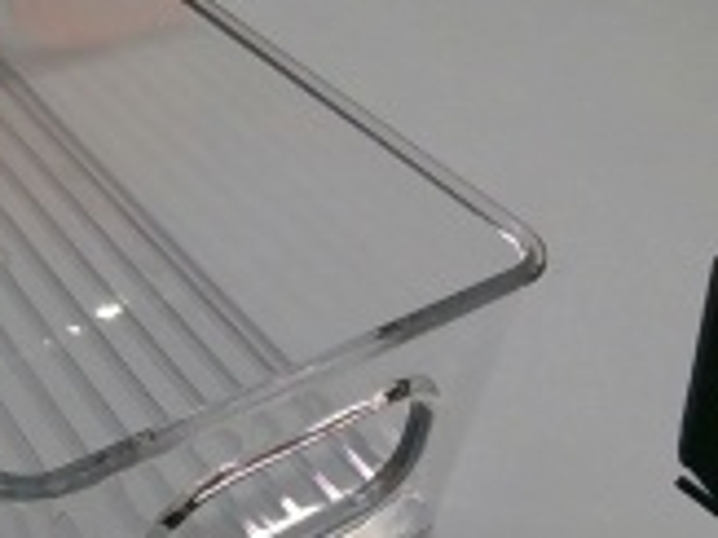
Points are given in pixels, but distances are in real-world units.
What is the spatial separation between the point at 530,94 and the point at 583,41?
0.192ft

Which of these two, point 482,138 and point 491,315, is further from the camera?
point 482,138

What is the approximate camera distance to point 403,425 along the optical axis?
16.2cm

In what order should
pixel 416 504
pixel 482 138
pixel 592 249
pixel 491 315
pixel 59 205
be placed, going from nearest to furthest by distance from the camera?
pixel 491 315 < pixel 416 504 < pixel 59 205 < pixel 592 249 < pixel 482 138

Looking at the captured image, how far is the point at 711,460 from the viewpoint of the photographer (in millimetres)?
100

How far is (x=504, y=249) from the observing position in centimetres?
16.6

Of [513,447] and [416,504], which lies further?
[513,447]

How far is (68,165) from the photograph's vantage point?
11.19 inches

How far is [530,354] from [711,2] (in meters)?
0.28

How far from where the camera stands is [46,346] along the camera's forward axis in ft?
0.74

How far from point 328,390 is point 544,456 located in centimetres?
10.2

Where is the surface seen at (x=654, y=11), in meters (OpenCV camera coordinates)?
(0.128, -0.113, 0.443)

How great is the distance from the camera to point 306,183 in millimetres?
213

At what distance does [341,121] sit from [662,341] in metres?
0.12

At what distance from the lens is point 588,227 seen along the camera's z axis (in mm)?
303

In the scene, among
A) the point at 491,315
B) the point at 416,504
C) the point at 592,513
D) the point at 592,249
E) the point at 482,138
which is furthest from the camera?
the point at 482,138

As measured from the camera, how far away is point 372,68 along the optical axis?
0.36 metres

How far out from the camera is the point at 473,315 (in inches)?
5.98

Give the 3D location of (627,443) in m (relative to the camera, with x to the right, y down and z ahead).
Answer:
(0.063, 0.041, 0.234)

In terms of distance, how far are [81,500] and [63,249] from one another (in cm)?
14.9

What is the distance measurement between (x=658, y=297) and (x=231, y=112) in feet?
0.44

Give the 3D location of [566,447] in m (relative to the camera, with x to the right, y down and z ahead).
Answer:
(0.047, 0.042, 0.229)

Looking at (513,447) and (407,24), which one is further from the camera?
(407,24)
